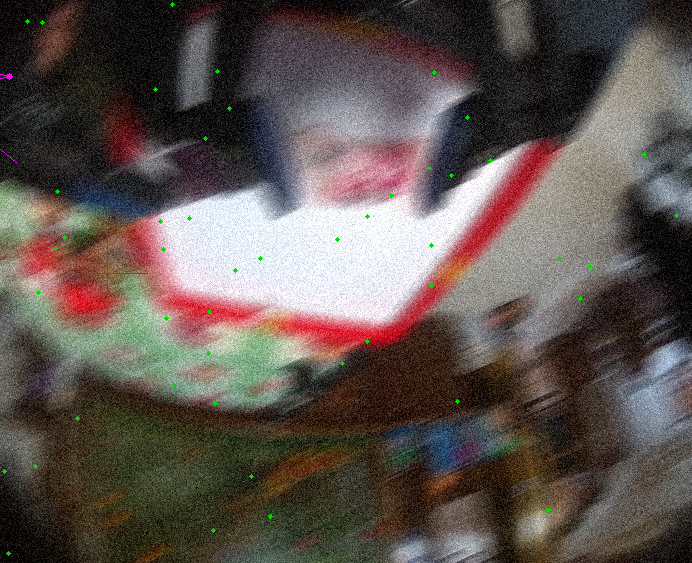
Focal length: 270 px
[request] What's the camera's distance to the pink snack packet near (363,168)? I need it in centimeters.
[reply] 13.7
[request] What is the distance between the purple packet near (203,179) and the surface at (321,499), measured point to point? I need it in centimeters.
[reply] 151.2
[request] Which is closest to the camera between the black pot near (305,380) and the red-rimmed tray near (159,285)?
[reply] red-rimmed tray
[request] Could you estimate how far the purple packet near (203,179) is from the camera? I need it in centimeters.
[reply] 13.6
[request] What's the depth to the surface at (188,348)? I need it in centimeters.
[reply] 35.4
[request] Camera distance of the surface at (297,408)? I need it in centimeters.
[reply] 64.1
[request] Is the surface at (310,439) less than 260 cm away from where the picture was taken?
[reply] Yes.
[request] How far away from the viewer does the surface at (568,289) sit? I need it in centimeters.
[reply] 187.6
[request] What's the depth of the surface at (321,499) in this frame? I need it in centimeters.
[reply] 103.2
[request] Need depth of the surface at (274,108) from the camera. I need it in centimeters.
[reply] 12.5
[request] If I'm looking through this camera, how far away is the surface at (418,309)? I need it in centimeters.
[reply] 25.7
